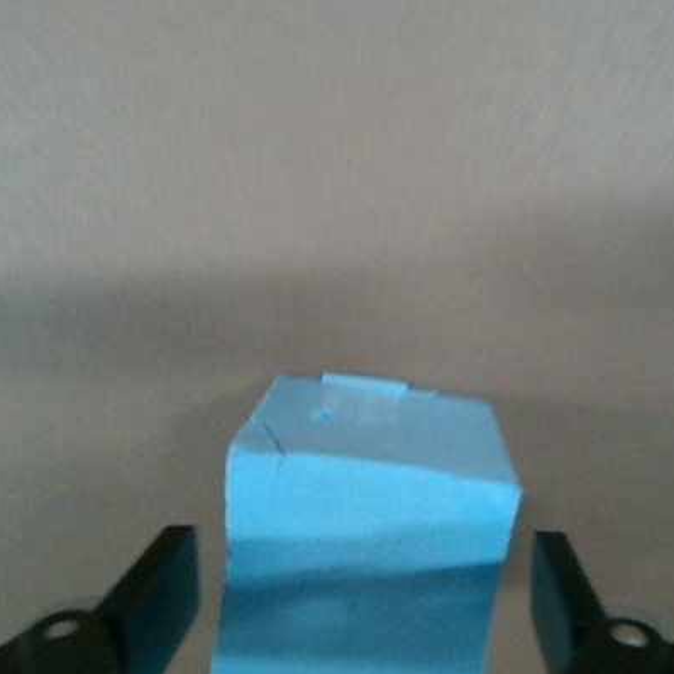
| Tool tip up/down in camera frame to the sky-blue block at 364,576 | Up |
